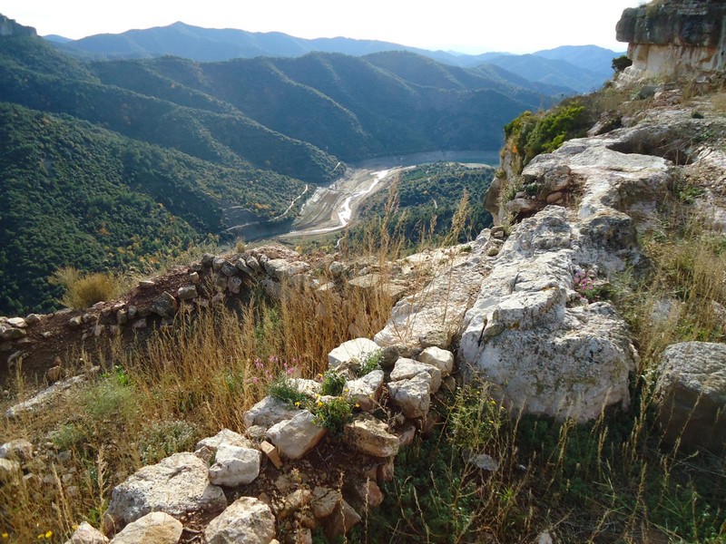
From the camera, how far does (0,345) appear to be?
6.77 metres

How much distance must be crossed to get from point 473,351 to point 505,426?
534 millimetres

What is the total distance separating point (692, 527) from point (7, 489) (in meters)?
3.89

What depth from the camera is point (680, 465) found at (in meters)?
2.48

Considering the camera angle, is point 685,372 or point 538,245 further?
point 538,245

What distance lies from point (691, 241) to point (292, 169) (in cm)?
6979

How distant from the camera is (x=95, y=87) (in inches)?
2680

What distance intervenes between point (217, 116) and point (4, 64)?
31.1 metres

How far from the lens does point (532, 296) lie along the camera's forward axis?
3.19 m

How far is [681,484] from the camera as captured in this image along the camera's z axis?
238cm

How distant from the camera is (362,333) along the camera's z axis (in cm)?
400

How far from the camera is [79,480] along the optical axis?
3.08m

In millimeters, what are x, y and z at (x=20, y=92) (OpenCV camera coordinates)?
(-48831, -25548, 63156)

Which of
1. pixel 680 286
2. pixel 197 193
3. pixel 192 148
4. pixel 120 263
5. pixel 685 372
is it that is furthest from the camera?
pixel 192 148

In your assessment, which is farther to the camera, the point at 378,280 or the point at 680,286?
the point at 378,280

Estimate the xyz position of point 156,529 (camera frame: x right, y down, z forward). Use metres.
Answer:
(-0.91, 1.14, 1.96)

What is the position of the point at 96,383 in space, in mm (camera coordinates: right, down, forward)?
(-2801, 1179, 4660)

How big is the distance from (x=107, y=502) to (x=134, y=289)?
5.59m

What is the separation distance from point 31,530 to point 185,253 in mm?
6900

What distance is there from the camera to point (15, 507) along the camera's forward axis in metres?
2.71

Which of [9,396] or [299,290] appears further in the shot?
[9,396]

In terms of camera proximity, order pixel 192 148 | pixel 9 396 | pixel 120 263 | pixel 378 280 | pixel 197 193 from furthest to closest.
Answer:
1. pixel 192 148
2. pixel 197 193
3. pixel 120 263
4. pixel 9 396
5. pixel 378 280

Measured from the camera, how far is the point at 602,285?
3.54m
